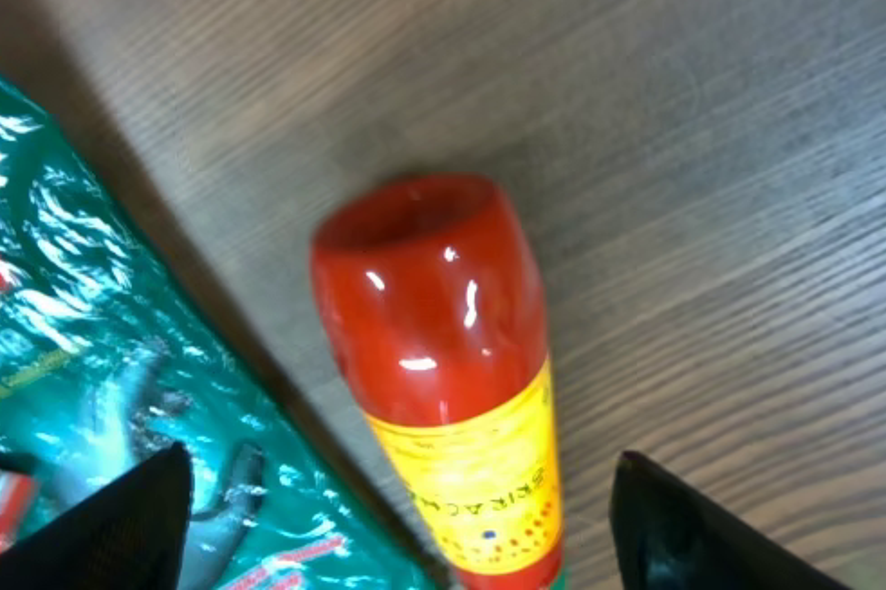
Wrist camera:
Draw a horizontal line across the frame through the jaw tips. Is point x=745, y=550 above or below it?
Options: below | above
below
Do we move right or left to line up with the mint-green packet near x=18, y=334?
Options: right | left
left
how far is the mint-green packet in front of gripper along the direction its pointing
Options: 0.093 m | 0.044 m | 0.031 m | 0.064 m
0.093 m
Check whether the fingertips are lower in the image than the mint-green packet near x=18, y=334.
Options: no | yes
yes
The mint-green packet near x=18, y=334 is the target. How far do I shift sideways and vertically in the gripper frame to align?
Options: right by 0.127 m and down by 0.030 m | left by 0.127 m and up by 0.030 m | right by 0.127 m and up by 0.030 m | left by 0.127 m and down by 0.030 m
left by 0.127 m and down by 0.030 m
